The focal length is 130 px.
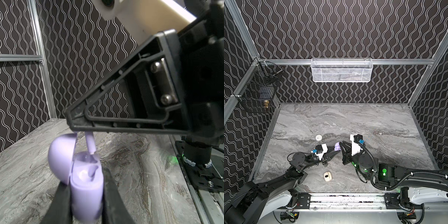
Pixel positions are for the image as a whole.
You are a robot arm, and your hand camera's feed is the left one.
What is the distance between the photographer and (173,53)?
0.285ft

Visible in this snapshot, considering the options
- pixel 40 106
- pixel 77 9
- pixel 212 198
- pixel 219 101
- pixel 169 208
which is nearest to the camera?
pixel 219 101

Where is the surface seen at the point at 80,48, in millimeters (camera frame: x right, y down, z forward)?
(-186, -349, 697)

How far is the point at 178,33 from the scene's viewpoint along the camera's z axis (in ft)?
0.315

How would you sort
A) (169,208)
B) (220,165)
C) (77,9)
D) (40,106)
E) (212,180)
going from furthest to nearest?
(40,106) → (77,9) → (220,165) → (212,180) → (169,208)

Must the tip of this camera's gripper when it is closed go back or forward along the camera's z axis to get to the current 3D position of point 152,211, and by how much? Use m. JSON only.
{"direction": "forward", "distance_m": 0.224}

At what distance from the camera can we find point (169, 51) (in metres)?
0.086

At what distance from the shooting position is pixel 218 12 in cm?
7.2

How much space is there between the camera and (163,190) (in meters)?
0.366

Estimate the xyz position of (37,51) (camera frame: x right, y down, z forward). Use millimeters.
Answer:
(-493, -375, 731)

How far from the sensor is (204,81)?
3.30 inches

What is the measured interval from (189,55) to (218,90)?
0.025 m

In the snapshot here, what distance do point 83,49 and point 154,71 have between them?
71.0cm

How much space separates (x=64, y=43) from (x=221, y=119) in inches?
32.27

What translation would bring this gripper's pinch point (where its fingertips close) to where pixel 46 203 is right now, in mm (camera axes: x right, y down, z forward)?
(-155, 179, 219)

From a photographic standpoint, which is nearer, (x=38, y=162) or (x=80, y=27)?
(x=38, y=162)

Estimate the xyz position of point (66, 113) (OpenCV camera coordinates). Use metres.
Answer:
(-0.032, 0.001, 0.082)

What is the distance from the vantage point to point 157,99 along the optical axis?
94 millimetres

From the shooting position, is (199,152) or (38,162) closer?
(199,152)

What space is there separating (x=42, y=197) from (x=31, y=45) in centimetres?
78.2

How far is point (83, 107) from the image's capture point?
0.281 feet

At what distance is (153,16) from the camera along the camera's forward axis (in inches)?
4.08

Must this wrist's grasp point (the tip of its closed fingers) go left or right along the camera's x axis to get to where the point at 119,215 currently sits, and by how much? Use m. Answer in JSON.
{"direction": "right", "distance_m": 0.021}

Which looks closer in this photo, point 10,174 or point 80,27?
point 10,174

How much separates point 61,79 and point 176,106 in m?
0.830

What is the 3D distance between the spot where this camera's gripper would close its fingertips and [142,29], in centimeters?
12.7

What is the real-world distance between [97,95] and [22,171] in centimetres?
48.7
